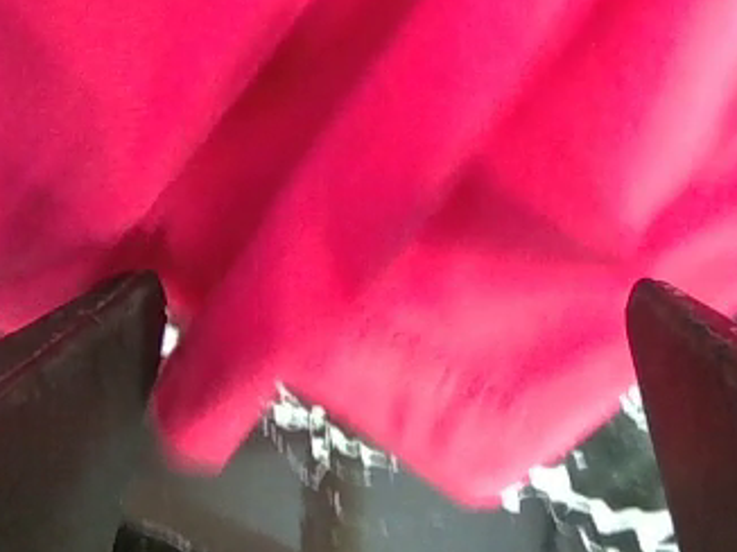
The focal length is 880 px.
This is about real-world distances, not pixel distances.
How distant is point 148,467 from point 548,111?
0.13m

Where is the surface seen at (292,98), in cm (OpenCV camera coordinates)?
(-1.1, -2.6, 12.7)

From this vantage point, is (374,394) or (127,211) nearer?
(127,211)

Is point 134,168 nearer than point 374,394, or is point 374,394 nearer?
point 134,168

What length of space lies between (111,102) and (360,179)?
3.6cm

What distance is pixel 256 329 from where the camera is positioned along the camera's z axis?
14.0 centimetres

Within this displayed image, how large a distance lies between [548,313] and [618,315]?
1.3 cm

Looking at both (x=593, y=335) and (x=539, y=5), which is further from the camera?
(x=593, y=335)

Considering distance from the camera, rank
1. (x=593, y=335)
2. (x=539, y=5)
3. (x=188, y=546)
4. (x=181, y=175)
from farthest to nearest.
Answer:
1. (x=188, y=546)
2. (x=593, y=335)
3. (x=181, y=175)
4. (x=539, y=5)

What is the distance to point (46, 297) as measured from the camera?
0.473 ft

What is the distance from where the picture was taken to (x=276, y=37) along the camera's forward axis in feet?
0.38

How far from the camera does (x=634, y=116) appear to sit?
12.3 centimetres

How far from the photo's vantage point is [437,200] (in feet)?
0.43

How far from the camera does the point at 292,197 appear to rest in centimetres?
13.0

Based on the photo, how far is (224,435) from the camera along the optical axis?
0.16 m

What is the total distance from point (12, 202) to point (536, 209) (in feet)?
0.25

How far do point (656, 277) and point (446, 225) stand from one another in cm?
3.8

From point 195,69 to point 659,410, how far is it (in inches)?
3.39

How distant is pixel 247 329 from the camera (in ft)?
0.46

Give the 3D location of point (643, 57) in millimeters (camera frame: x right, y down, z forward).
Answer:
(38, -30, 118)

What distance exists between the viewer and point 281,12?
11.3cm

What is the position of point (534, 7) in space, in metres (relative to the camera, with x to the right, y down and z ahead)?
(0.022, -0.035, 0.113)

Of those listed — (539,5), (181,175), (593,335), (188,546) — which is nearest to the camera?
(539,5)
